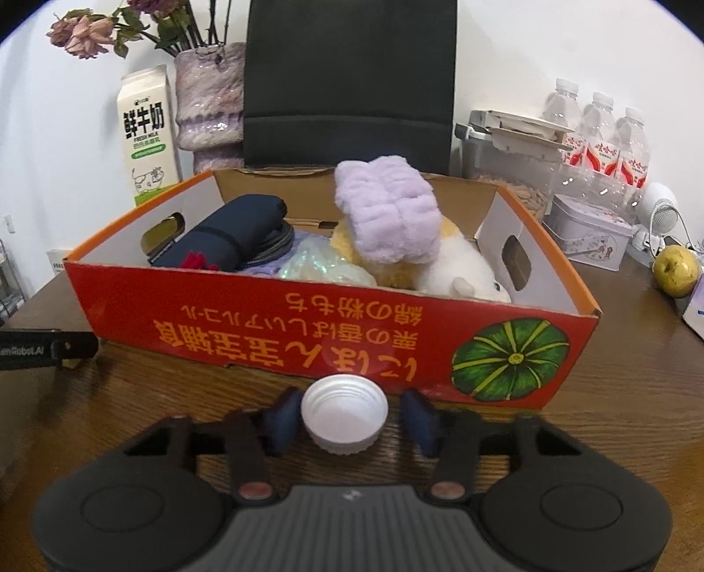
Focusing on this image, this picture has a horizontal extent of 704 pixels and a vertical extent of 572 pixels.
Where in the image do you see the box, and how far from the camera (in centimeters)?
(308, 330), 15.1 centimeters

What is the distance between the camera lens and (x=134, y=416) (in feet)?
0.501

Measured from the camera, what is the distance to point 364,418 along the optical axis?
146 millimetres

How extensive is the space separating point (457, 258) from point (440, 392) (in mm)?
89

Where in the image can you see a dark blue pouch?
(229, 236)

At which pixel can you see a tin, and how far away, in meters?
[588,230], 0.300 meters

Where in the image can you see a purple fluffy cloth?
(386, 210)

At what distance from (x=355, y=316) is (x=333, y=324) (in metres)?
0.012

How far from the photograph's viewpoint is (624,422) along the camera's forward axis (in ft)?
0.491

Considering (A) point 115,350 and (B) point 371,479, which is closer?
(B) point 371,479

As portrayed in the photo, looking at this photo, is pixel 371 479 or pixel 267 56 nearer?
pixel 371 479

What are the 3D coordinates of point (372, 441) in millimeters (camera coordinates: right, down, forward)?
(8, 57, 143)

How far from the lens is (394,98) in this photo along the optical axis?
0.957 ft

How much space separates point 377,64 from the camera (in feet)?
0.895

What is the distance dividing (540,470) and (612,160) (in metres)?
0.469

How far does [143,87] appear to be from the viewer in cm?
28.2

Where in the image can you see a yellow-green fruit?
(676,269)

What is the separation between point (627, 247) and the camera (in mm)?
374

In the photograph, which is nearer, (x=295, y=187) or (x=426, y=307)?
(x=426, y=307)

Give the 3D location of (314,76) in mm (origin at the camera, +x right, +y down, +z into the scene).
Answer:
(-45, -275, 296)

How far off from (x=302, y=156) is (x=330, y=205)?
82 mm

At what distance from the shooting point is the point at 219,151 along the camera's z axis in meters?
0.371

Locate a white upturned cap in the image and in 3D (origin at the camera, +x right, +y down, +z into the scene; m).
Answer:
[344, 413], at (-0.004, 0.045, 0.148)
